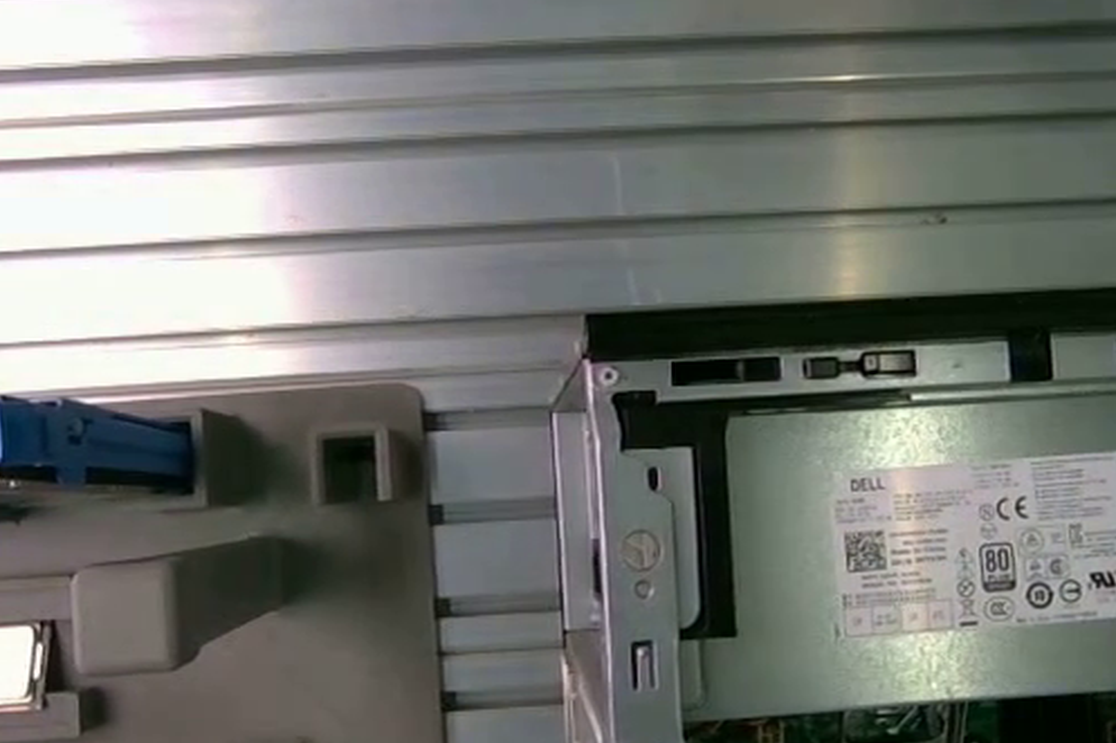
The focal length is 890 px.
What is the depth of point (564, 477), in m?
0.371
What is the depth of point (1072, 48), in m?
0.392
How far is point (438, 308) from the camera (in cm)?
38.2
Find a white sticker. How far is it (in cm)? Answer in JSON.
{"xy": [1009, 539], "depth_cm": 22.5}
